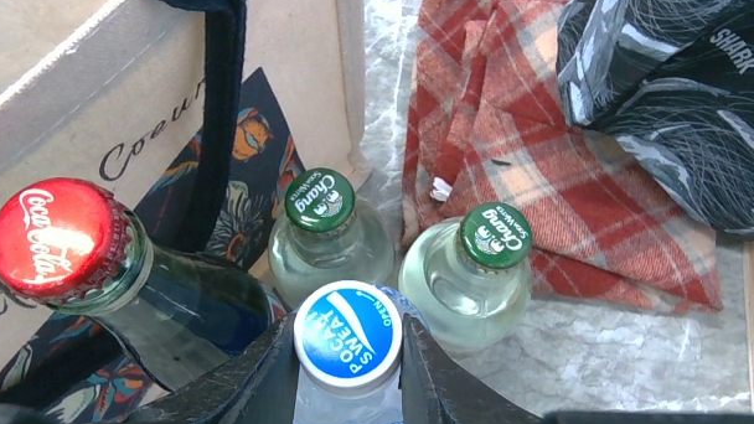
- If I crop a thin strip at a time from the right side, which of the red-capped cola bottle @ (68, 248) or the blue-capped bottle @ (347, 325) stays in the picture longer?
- The red-capped cola bottle.
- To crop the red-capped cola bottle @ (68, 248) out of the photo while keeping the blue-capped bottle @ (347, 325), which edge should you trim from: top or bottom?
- Top.
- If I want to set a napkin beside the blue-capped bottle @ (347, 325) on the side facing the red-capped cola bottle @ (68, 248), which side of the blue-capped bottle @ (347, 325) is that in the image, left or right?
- Left.
